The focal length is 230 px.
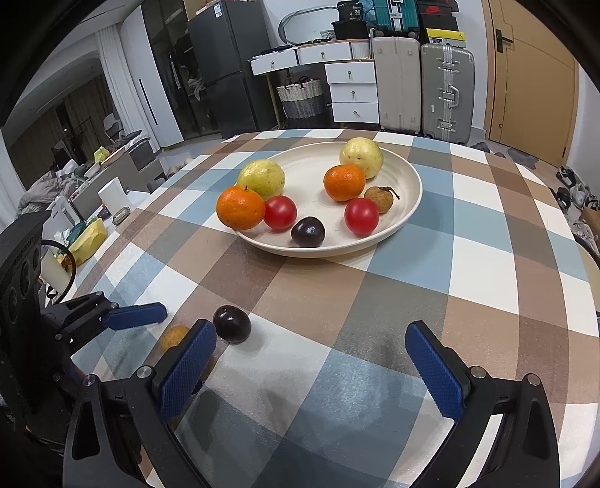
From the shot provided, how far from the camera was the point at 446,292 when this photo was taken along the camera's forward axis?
15.5 cm

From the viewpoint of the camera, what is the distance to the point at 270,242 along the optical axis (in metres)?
0.22

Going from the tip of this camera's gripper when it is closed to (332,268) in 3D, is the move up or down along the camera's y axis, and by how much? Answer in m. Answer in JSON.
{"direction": "up", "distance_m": 0.029}

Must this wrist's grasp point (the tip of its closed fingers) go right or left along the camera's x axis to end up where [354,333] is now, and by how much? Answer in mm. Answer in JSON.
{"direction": "right", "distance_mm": 29}

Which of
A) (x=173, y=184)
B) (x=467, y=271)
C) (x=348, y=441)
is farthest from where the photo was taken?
(x=173, y=184)

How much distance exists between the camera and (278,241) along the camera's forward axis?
0.22 metres

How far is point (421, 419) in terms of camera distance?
0.10m

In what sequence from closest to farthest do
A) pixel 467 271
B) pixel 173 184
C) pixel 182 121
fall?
pixel 467 271 → pixel 173 184 → pixel 182 121

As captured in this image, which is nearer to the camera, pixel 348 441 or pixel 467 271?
pixel 348 441

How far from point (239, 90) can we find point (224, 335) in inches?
101.56

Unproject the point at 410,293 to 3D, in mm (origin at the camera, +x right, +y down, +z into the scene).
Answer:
(75, 25, 161)

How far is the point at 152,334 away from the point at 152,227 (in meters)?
0.21

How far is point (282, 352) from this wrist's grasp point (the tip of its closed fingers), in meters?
0.04

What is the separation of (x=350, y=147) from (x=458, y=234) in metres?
0.15

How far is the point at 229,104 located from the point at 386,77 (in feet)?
5.50

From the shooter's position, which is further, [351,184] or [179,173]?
[179,173]

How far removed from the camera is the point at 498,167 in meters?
0.26

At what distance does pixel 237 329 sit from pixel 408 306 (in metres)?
0.12

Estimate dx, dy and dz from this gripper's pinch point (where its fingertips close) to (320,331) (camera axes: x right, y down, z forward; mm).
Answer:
(6, 14, 26)

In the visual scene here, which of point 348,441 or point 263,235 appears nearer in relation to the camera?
point 348,441

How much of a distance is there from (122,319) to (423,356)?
0.24 m

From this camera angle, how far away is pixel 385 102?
5.177 feet

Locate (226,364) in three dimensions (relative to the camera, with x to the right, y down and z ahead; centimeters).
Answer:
(-6.1, 7.7, 14.8)

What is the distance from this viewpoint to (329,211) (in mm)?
236

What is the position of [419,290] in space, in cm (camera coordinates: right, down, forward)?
(8.3, 2.4, 16.1)

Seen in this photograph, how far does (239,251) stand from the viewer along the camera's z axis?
0.736ft

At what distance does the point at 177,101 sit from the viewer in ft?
7.76
